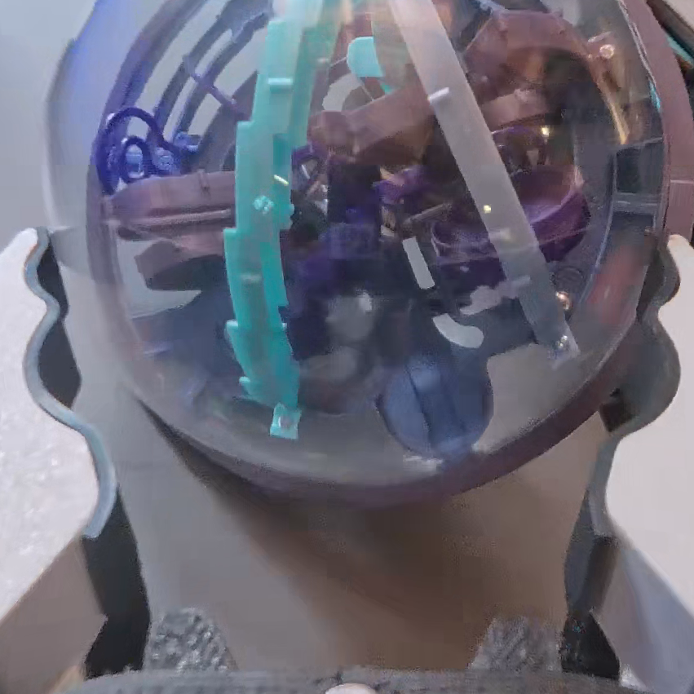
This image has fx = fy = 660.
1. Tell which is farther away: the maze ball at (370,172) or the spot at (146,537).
spot at (146,537)
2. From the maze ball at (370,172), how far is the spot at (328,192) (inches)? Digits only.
0.4
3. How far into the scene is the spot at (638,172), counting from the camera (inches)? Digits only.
5.1
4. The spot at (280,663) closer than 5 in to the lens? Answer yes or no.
no
